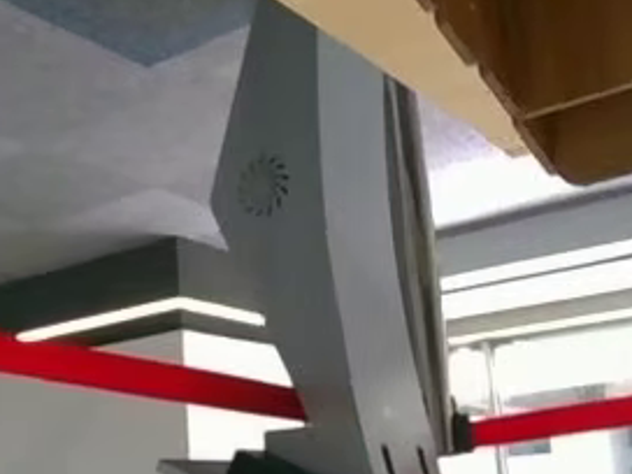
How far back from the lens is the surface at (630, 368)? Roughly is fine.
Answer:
about 12 ft
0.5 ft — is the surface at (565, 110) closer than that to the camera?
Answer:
no
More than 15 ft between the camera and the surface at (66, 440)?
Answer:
no
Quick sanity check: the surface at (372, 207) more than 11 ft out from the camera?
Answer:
no
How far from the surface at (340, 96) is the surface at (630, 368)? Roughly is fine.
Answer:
about 9 ft
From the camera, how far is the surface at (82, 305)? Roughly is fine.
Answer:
about 12 ft
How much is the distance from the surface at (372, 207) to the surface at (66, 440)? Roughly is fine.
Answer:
about 7 ft
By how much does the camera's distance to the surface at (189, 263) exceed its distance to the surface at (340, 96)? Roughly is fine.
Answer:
about 6 ft
